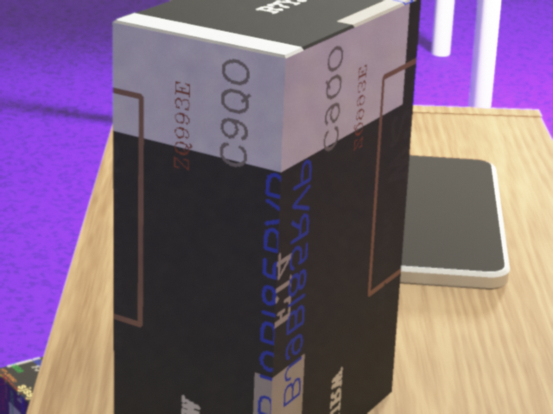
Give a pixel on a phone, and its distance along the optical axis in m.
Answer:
[454, 225], 0.692 m

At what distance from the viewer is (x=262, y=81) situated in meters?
0.444

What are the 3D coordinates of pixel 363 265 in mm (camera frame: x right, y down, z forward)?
(29, 19, 515)

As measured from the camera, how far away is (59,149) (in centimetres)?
188.1

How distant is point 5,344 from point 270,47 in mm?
1005

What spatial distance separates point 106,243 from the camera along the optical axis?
2.229 feet

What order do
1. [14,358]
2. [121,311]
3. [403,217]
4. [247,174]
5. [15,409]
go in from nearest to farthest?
[247,174] < [121,311] < [403,217] < [15,409] < [14,358]

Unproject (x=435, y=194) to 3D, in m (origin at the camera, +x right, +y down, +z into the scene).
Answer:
(0.075, -0.006, 0.726)

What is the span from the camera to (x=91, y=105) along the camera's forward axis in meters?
2.041

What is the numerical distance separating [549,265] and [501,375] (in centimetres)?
10.9

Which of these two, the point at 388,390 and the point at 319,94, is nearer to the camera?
the point at 319,94

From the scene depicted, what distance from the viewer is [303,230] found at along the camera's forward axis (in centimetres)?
47.1

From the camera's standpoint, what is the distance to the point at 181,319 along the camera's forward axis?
48.8 centimetres

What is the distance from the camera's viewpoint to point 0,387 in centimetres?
103.1

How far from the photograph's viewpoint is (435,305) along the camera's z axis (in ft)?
2.078

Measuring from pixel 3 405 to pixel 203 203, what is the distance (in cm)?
60.1

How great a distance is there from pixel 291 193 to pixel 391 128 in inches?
2.57
